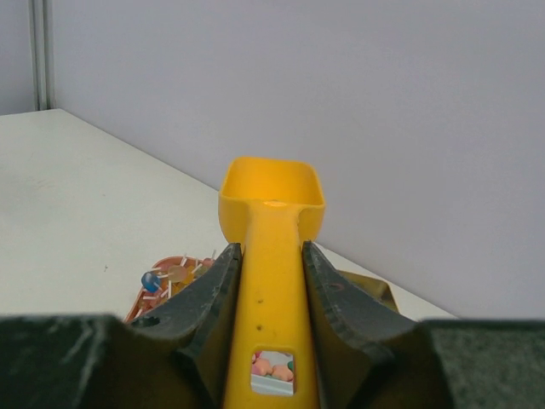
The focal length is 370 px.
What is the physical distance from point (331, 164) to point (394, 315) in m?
0.528

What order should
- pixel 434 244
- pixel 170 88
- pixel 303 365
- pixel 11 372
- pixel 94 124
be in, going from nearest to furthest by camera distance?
pixel 11 372 → pixel 303 365 → pixel 434 244 → pixel 170 88 → pixel 94 124

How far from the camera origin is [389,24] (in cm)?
48.2

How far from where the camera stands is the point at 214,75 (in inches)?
25.09

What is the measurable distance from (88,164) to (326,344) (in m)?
0.705

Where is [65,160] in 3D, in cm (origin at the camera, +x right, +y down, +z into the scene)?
(-37.8, -8.0, 67.1)

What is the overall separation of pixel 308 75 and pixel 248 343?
52.0cm

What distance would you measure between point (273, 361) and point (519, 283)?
22.05 inches

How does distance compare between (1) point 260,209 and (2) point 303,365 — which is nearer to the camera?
(2) point 303,365

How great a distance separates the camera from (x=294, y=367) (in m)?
0.093

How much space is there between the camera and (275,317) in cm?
10.5

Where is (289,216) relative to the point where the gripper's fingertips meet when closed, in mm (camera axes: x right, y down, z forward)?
(7, -14, 8)

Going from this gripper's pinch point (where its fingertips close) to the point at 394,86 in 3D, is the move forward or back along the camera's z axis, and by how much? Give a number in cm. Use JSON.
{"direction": "forward", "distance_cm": 35.7}

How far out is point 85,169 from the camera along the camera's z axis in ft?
2.177

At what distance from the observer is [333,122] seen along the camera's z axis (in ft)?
1.861

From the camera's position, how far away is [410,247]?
582 millimetres

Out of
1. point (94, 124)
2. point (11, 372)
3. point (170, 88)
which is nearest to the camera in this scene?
point (11, 372)

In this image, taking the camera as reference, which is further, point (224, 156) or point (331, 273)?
point (224, 156)

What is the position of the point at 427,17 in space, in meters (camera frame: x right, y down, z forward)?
(0.195, -0.236, 0.461)

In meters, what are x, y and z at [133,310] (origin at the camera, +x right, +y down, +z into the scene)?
(-0.143, 0.109, 0.377)

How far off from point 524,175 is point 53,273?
60.6 cm

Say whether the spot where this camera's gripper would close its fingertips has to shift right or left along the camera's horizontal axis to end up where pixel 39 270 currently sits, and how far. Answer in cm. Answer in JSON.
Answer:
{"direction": "left", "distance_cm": 28.2}

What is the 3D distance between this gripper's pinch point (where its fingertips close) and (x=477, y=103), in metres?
0.438

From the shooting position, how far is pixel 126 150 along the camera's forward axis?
2.529 ft

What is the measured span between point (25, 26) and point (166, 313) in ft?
3.043

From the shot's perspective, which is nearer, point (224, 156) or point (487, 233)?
point (487, 233)

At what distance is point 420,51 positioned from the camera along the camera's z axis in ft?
1.563
